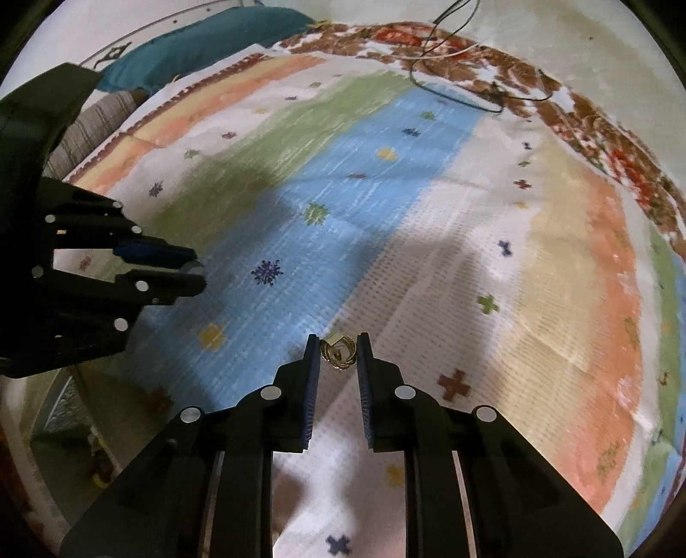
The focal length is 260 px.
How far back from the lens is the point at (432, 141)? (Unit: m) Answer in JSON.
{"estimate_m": 0.256}
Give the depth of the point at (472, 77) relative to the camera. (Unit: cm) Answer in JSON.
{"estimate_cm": 38.8}
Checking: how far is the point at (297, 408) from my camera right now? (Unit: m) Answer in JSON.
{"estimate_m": 0.073}
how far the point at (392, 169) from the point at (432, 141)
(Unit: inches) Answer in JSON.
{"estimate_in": 3.1}
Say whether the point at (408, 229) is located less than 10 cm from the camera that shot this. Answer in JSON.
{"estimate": false}
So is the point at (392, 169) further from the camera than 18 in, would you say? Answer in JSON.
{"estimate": false}
